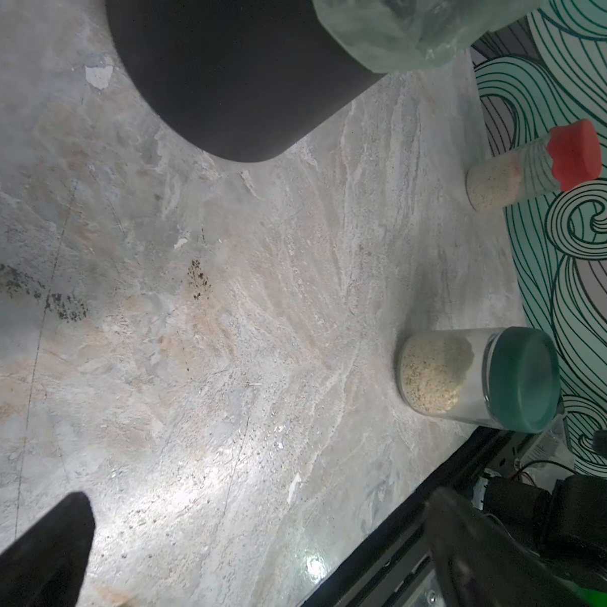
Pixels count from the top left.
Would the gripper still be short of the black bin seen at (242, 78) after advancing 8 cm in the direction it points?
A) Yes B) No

A

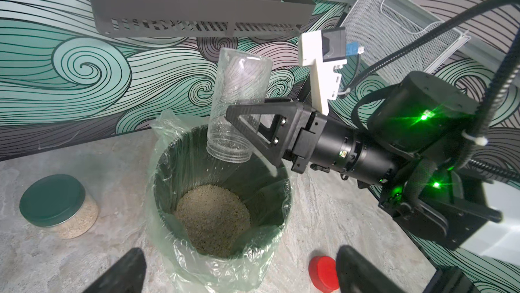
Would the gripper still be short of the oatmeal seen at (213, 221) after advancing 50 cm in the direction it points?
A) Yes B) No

B

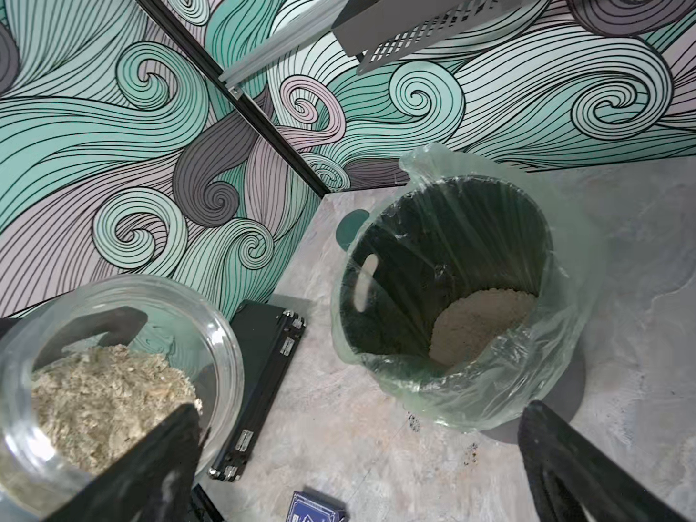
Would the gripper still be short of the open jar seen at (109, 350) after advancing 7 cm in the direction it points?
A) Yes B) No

B

